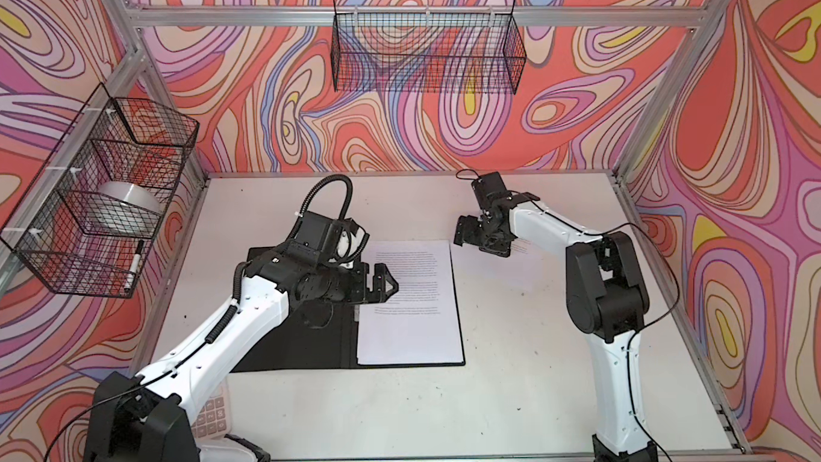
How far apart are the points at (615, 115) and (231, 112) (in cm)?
99.4
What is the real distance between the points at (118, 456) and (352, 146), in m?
0.901
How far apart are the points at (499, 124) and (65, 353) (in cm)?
105.5
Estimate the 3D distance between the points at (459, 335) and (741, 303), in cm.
54.5
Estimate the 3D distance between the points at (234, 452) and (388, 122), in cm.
82.3
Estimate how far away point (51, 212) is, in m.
0.678
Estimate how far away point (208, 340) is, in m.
0.474
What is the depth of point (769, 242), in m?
0.785
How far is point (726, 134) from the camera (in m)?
0.890
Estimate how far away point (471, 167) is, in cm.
127.8
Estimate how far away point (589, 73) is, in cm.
106.1
